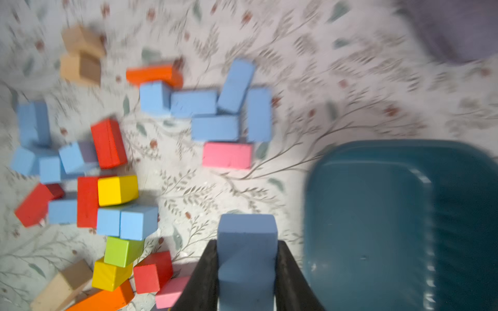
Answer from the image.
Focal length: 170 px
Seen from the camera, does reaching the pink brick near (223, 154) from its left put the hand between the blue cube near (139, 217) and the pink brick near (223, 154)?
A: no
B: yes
B
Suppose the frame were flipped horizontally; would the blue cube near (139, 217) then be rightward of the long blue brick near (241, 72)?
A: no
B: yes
B
